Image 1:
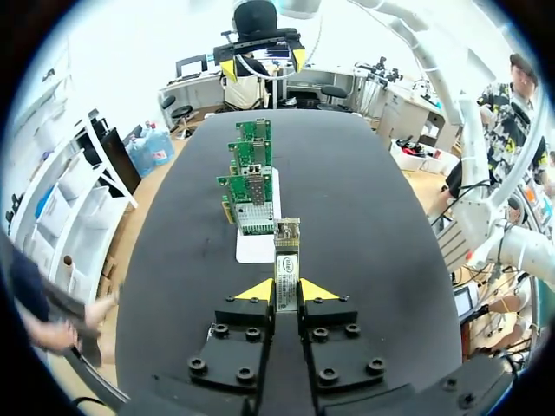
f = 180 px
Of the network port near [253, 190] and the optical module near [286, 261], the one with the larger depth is the network port.
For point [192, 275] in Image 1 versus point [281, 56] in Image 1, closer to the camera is point [192, 275] in Image 1.
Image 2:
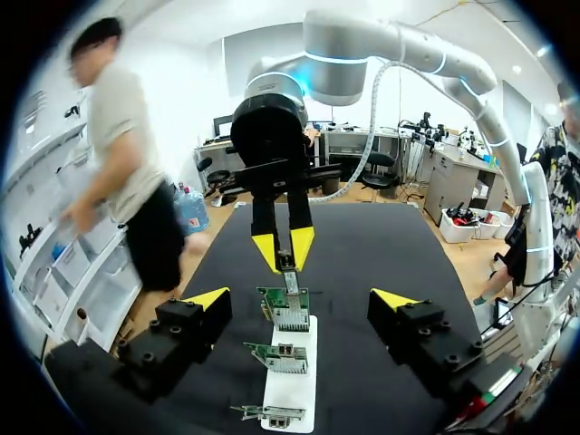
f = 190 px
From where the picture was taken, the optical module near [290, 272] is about 7in away.
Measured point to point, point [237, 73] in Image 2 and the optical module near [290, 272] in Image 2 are 129in apart.
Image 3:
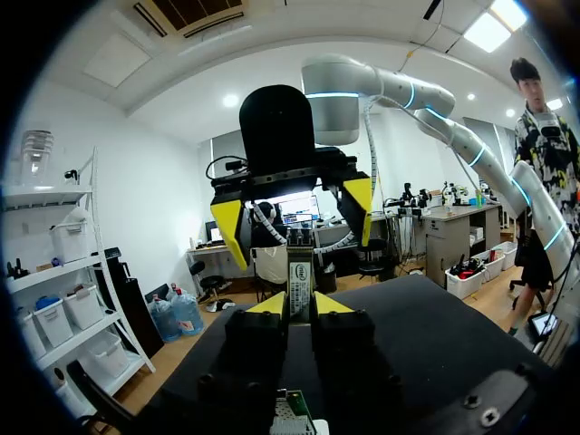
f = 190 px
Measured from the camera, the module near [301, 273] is 4in away.
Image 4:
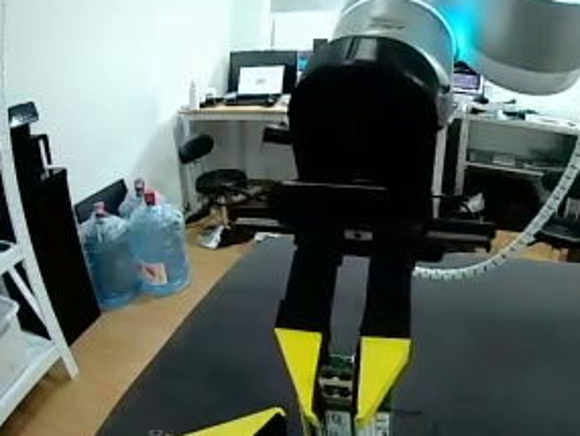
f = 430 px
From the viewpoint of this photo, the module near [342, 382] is 8in away.
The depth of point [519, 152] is 100in.
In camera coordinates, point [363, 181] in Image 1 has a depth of 17in.
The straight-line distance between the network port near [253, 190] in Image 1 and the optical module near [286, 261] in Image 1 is 5in.
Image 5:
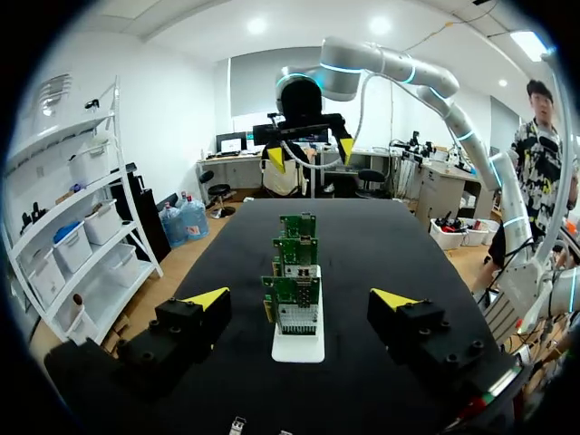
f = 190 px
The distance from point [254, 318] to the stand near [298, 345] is 4in.
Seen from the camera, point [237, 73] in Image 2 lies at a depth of 87in.
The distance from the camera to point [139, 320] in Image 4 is 75in.
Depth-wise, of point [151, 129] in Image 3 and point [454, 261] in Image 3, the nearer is point [454, 261] in Image 3.
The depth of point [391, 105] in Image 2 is 87in.
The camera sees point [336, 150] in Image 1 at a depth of 20in.
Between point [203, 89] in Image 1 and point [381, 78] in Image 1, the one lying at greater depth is point [203, 89] in Image 1.
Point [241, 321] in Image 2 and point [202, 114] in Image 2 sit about 121in from each other.
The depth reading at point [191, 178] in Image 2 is 94in.
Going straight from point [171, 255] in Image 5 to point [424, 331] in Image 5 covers 83in.
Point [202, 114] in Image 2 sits 92in from the camera.
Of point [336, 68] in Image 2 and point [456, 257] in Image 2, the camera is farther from point [456, 257] in Image 2.
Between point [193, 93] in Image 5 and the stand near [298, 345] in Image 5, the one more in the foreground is the stand near [298, 345] in Image 5.
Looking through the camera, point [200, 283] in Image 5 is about 15in away.
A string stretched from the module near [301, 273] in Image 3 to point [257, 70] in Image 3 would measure 83in.
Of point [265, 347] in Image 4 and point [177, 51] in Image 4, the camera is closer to point [265, 347] in Image 4.
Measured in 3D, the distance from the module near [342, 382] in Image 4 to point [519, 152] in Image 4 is 111in.
